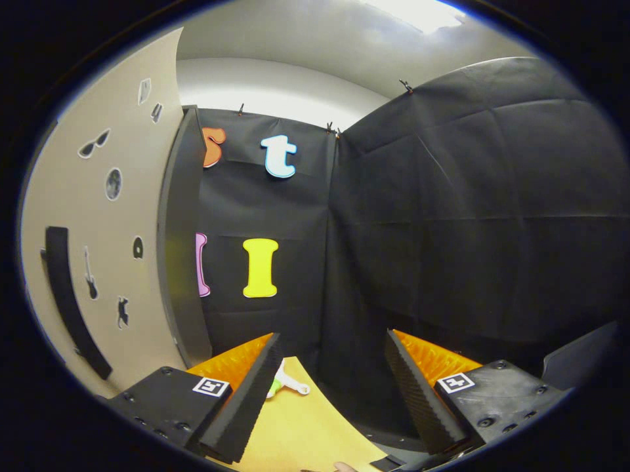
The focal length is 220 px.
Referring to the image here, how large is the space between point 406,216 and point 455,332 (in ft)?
1.47

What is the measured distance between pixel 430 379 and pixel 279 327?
3.198ft

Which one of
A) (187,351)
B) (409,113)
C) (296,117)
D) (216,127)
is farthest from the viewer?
(296,117)

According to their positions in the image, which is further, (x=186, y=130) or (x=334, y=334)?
(x=334, y=334)

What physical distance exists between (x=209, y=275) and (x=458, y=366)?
34.62 inches

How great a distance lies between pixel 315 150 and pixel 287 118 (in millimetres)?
274

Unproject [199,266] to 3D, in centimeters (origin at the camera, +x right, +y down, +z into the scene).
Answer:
(-46.3, 13.4, 74.5)

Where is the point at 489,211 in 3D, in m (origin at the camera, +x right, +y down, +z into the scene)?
(0.445, -0.076, 0.399)

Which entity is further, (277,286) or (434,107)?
(277,286)

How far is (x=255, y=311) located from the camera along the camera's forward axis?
868 millimetres

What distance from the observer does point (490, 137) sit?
1.231 ft

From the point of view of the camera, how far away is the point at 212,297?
2.544ft

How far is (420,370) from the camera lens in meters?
0.08

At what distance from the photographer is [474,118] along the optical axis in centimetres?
41.0

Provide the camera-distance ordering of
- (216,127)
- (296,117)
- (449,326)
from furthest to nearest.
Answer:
(296,117)
(216,127)
(449,326)

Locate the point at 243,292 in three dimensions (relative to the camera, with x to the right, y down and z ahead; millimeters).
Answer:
(-315, 273, 846)

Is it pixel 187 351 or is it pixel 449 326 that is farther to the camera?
pixel 449 326

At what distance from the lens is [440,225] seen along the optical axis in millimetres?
536

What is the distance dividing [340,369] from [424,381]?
1.05 metres

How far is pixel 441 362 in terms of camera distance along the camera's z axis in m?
0.08

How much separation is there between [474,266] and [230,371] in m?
0.57

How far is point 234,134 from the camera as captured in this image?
0.85m

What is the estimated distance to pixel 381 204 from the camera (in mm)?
766
